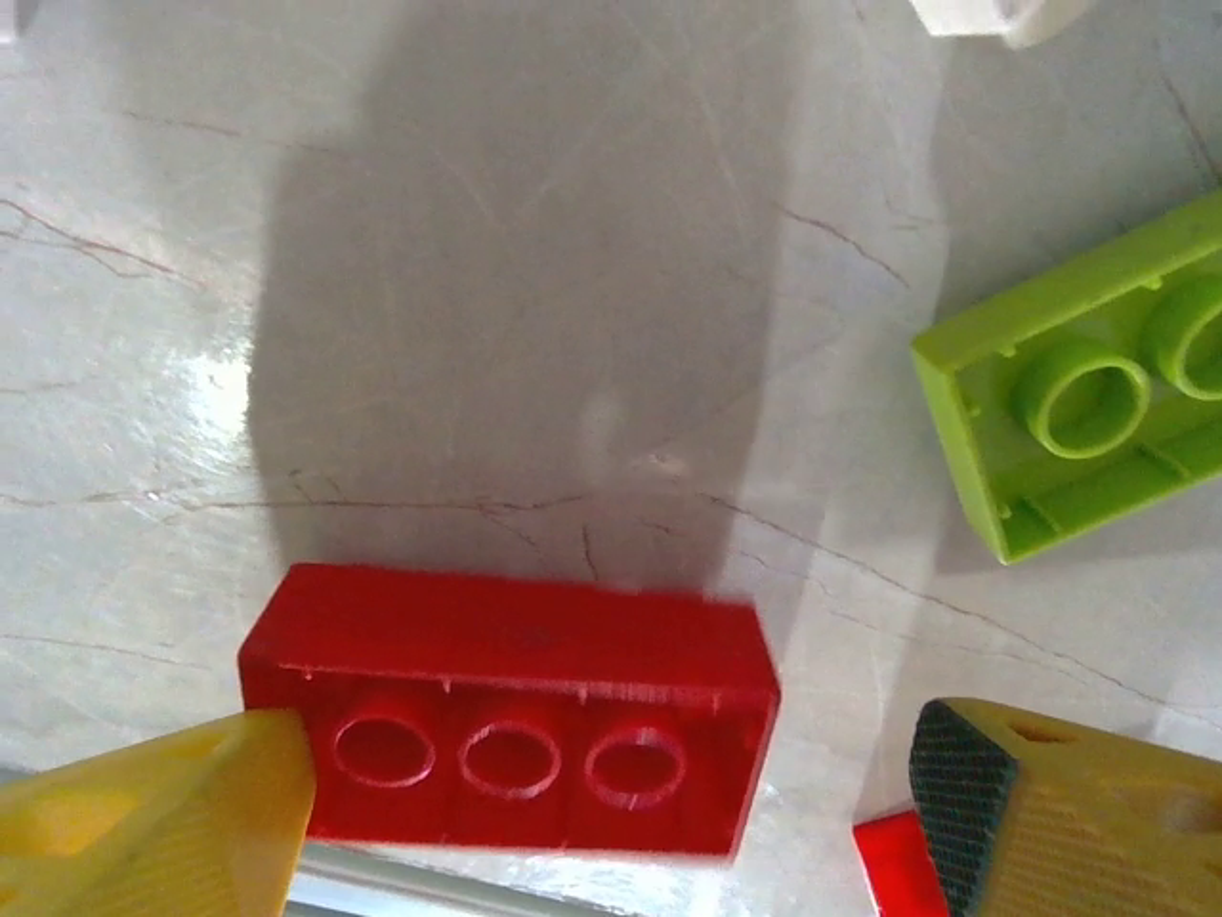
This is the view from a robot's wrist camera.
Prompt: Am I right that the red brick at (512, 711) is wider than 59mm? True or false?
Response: false

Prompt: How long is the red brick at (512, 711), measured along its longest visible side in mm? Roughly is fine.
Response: about 66mm

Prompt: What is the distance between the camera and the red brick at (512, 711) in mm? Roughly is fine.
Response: about 91mm

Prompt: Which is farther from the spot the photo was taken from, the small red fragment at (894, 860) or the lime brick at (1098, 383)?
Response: the small red fragment

